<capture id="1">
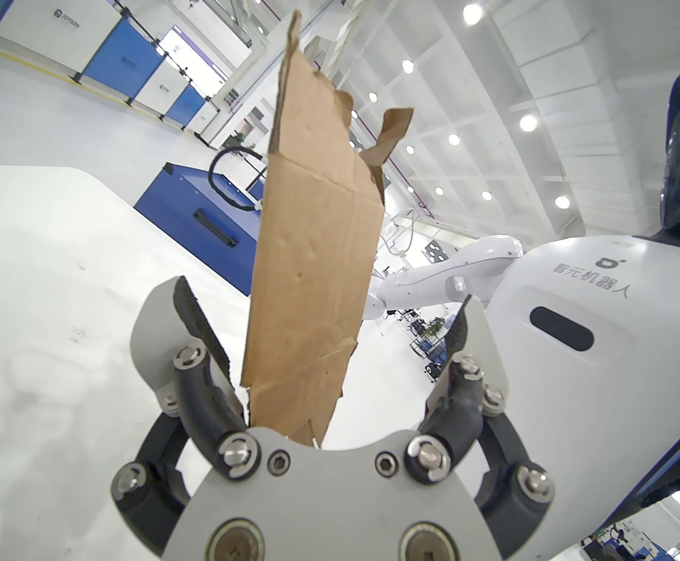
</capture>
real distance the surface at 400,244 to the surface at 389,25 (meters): 4.7
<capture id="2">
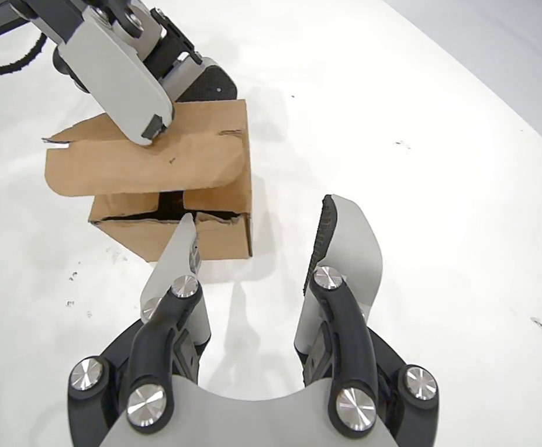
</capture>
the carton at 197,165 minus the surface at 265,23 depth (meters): -0.2
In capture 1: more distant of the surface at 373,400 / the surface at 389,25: surface at 389,25
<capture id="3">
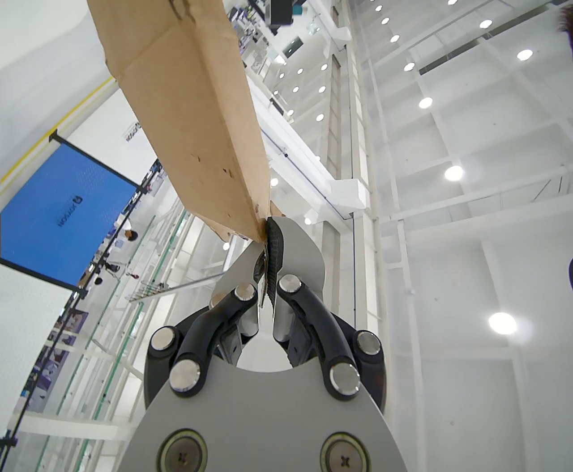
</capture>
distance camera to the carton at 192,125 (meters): 0.1
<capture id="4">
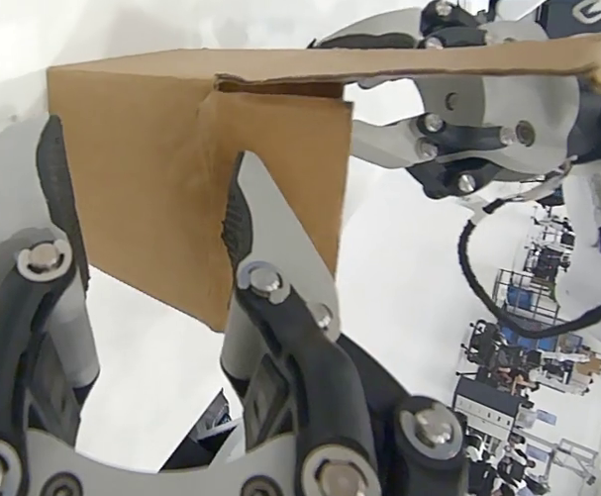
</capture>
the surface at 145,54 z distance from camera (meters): 0.2
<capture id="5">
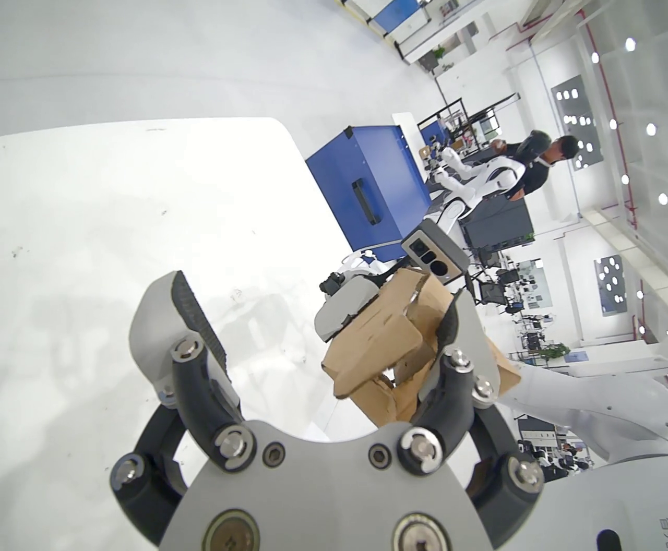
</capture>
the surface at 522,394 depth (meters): 0.4
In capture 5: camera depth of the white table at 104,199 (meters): 0.3
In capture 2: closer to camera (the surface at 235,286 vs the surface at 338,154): surface at 235,286
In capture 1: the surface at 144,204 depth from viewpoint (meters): 0.7
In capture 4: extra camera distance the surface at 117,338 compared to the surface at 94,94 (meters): 0.1
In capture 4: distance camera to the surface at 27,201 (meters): 0.1
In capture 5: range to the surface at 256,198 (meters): 0.5
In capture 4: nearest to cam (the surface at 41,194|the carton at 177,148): surface at 41,194
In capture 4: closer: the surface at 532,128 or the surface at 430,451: surface at 430,451
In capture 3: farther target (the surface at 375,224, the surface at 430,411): surface at 375,224
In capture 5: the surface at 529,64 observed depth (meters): 5.0
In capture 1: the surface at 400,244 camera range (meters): 7.1
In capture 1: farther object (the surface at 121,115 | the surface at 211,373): surface at 121,115
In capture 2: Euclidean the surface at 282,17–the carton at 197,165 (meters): 0.3
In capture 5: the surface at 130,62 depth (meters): 1.1
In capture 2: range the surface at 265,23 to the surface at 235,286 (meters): 0.3
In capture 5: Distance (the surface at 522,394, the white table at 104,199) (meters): 0.7
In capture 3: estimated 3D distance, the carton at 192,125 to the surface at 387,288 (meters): 4.2
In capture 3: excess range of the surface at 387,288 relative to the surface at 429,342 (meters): 0.7
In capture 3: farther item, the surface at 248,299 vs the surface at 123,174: surface at 123,174
